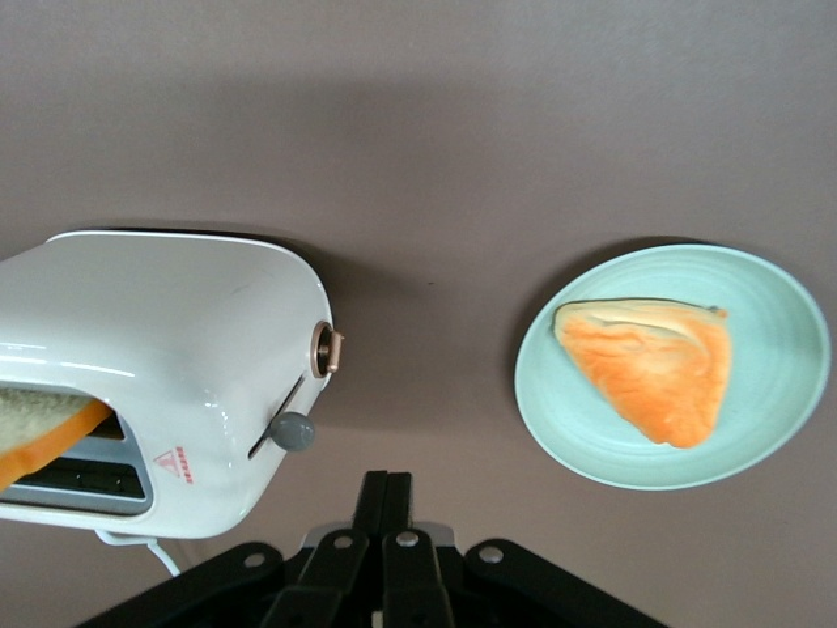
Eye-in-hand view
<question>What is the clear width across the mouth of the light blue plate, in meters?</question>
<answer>0.191 m</answer>
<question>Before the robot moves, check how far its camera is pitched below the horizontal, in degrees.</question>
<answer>62°</answer>
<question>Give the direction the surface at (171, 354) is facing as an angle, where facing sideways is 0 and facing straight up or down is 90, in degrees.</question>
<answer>17°</answer>
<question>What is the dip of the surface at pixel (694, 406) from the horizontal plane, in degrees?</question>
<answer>32°</answer>
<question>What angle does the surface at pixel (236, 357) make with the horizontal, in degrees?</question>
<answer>85°</answer>
